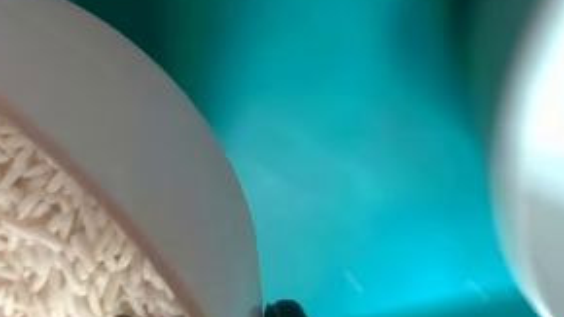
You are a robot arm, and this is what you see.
Can you tell how far pixel column 131, row 154 is from the camera (meters)? Round it. Digits only.
0.08

Pixel column 135, row 211 — depth (meters)? Round it. Digits only.
0.07

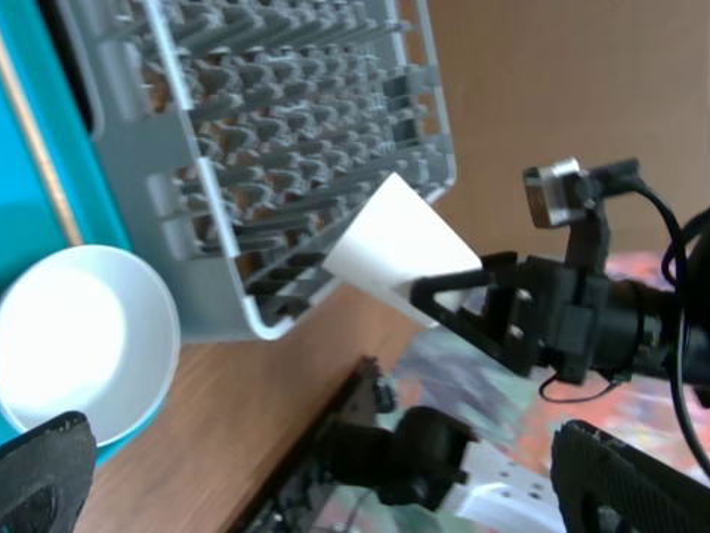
Can you tell how far pixel column 278, row 136 is from the camera (meters)? Round it. Digits only.
0.49

Pixel column 627, row 39 — depth (meters)? Round it. Digits only.
0.72

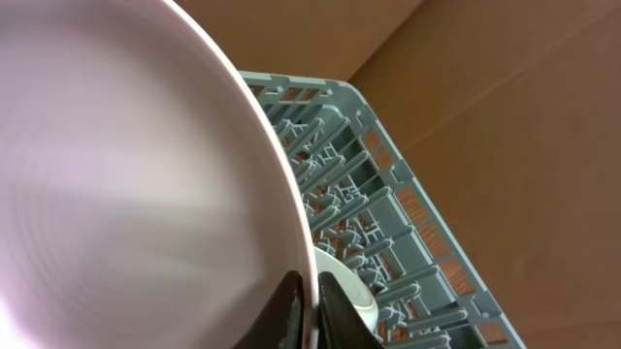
Can you tell how far pixel column 555, row 168 is from the camera (meters)? Round it. Digits only.
0.45

Pixel column 579, row 169 — depth (meters)? Round it. Digits only.
0.43

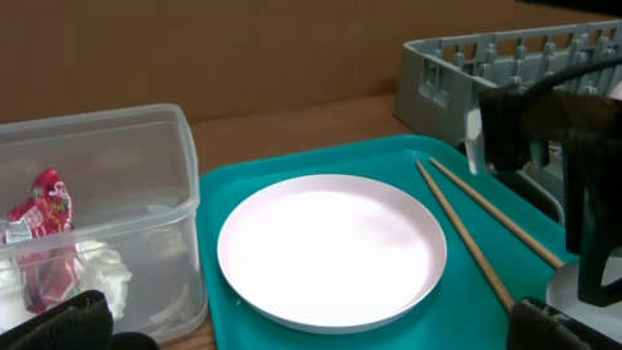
Can you tell how far pixel column 143, row 13 is from the camera (meters)? Round it. Digits only.
0.52

Pixel column 51, row 193 — depth (meters)? Round it. Digits only.
0.33

